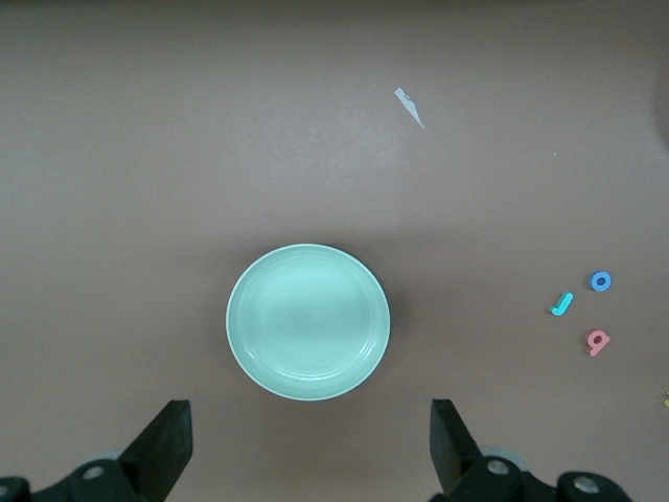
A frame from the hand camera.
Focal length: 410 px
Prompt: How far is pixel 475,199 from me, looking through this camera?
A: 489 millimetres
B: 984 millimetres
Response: A

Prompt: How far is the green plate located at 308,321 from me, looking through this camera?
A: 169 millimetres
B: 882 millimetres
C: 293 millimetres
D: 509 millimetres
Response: D

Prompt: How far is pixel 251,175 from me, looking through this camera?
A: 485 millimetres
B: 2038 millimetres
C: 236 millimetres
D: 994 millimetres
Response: A

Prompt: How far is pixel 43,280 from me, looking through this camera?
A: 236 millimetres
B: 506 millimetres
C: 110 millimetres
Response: B

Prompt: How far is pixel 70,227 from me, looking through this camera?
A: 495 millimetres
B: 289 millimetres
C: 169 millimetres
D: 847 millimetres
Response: A

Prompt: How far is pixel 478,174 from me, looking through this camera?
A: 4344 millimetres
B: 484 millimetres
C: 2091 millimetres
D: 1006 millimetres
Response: B

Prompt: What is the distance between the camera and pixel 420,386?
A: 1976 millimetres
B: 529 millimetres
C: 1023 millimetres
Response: B

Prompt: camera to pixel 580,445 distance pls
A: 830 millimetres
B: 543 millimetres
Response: B

